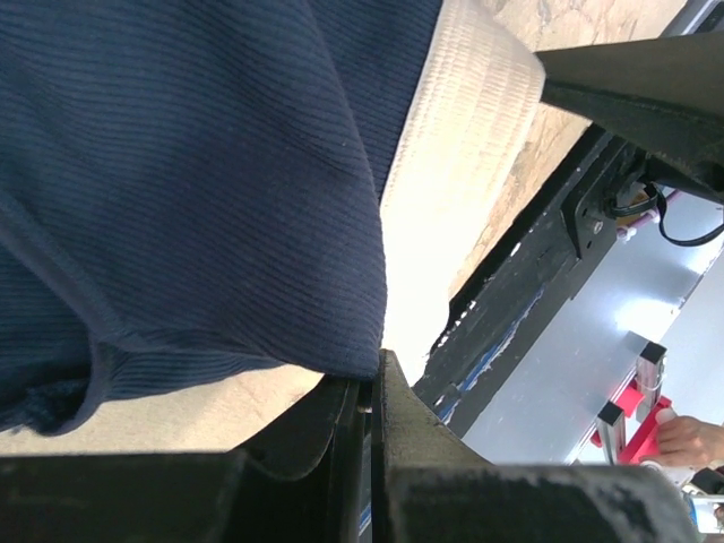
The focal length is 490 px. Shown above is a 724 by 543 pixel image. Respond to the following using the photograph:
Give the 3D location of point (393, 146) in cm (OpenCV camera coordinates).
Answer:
(0.9, -3.5, 13.6)

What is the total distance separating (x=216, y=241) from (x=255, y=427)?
4.68 inches

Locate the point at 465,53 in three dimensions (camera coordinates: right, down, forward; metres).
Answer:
(0.029, -0.060, 0.134)

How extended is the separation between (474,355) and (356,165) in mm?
228

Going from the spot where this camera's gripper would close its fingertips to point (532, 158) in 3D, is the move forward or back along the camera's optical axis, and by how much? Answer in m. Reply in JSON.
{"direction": "forward", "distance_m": 0.113}

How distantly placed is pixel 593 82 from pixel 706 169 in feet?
0.132

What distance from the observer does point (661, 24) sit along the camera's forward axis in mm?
289

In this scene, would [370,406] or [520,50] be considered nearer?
[370,406]

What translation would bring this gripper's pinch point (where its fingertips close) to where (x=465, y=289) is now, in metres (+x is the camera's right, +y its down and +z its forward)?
(0.057, -0.015, 0.130)

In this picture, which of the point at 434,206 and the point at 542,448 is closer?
the point at 434,206

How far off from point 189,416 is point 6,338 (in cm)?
7.6

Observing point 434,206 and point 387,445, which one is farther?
point 434,206

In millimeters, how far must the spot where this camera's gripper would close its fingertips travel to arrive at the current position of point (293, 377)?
75

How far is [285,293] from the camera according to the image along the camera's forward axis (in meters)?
0.115

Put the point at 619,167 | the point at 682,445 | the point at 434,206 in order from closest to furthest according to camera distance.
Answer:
the point at 434,206
the point at 619,167
the point at 682,445

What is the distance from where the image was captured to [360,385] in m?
0.110

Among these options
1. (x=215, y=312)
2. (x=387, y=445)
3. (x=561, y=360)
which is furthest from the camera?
(x=561, y=360)

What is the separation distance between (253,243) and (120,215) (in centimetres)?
3.2

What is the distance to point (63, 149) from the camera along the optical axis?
111mm

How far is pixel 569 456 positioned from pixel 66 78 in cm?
74.7

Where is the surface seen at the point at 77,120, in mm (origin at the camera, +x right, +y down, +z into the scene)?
(-61, -32, 108)

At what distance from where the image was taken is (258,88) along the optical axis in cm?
11.0

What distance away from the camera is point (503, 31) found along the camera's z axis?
0.141m

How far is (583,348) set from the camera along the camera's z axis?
47.6 cm

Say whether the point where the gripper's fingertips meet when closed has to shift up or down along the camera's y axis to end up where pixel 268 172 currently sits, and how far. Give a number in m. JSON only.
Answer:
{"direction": "up", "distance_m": 0.048}

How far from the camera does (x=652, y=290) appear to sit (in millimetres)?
569

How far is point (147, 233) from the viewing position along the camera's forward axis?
0.120 m
